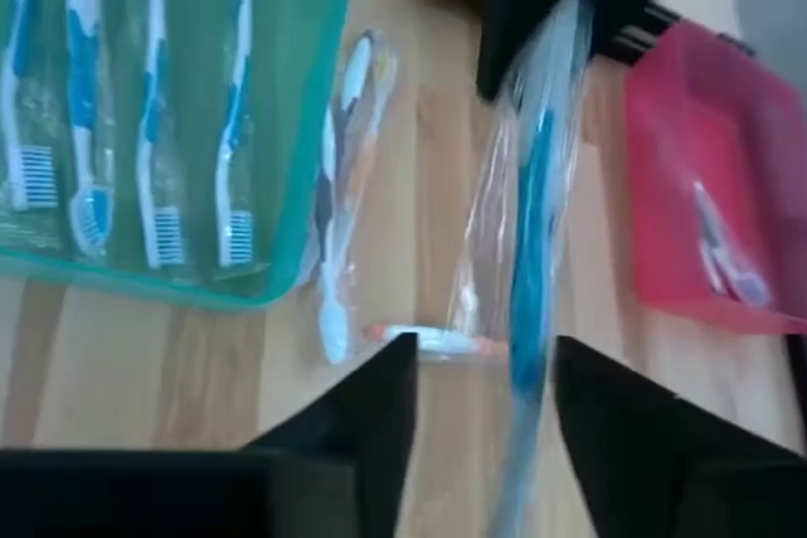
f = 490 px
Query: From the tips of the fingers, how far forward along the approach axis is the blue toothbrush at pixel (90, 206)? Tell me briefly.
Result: 0.123 m.
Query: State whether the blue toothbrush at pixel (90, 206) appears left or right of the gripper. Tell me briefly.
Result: Confirmed: left.
